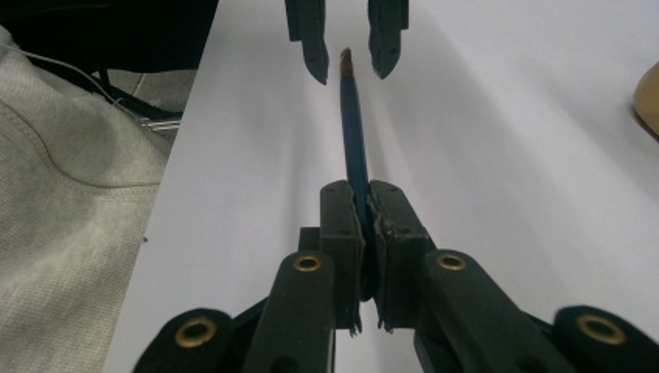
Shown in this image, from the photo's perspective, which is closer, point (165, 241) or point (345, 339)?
point (345, 339)

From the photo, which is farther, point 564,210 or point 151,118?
point 151,118

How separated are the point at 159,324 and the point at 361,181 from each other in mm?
106

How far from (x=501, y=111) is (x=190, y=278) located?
21.0 centimetres

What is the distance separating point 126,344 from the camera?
0.137 meters

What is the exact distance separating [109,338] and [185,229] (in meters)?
0.064

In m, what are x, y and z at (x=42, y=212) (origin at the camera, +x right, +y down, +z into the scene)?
(-0.162, 0.015, 0.190)

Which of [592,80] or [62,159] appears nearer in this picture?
[62,159]

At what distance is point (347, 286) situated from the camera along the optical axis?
76mm

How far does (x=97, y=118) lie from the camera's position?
25.7cm

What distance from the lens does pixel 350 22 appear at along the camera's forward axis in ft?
1.050

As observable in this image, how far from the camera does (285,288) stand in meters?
0.062

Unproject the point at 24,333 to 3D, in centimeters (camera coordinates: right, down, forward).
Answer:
(-13.5, 6.5, 14.9)

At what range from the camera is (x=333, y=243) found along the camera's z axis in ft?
0.246

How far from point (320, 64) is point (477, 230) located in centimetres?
10.7

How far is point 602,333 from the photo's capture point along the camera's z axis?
0.052 meters

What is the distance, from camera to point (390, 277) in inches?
3.00

